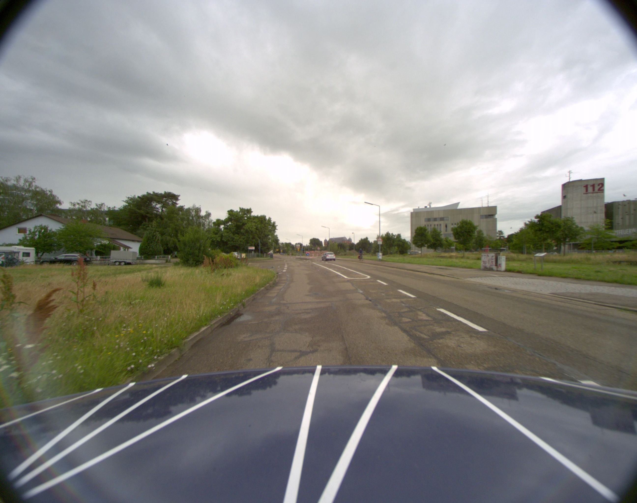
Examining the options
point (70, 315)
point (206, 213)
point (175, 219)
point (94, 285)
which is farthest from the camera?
point (206, 213)

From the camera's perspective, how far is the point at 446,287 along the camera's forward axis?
990 cm

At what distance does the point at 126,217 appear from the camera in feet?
207

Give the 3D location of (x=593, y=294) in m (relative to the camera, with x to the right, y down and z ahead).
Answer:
(9.31, 1.38, 7.62)

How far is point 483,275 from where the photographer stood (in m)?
13.5

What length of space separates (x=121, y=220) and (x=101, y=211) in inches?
838

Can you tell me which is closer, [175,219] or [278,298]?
[278,298]

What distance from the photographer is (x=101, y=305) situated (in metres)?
5.45

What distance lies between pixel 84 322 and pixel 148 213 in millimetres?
76146

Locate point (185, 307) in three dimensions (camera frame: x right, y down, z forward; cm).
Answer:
(-333, 133, 555)

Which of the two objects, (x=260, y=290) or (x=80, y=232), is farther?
(x=80, y=232)

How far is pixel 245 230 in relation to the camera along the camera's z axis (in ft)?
130

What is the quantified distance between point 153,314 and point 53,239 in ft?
149

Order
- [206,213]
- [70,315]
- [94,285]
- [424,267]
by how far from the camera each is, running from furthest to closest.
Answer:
[206,213], [424,267], [94,285], [70,315]

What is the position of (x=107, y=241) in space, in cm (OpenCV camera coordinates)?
(-3759, -215, 3956)

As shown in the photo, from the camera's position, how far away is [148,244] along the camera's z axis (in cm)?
3519

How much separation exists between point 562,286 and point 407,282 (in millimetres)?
6081

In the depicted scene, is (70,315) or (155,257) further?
(155,257)

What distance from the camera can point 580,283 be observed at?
31.5ft

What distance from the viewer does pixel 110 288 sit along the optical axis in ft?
25.0

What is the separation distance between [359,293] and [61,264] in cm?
3382

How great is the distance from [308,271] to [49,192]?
78.6 meters

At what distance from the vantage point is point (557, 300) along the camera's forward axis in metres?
6.97
